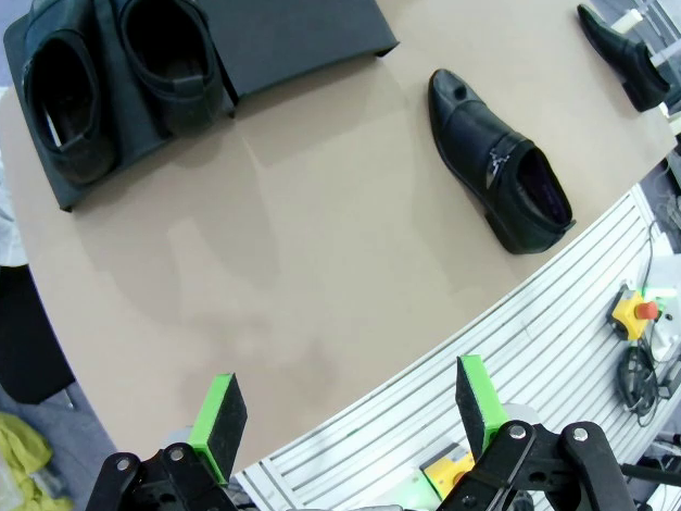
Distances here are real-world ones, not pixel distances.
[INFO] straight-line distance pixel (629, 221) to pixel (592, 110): 315 millimeters
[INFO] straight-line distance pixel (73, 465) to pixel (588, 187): 1699 millimeters
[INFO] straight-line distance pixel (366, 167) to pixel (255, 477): 461 millimeters
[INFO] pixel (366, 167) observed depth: 468 millimeters
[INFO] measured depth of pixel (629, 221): 738 millimeters
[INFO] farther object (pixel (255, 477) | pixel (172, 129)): Pixel (255, 477)
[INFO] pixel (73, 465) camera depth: 1044 millimeters
